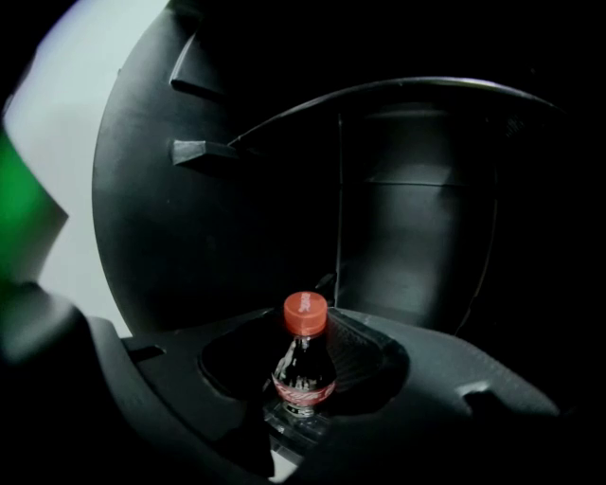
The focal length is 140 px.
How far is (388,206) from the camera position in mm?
159

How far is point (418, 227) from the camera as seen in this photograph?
0.144 metres
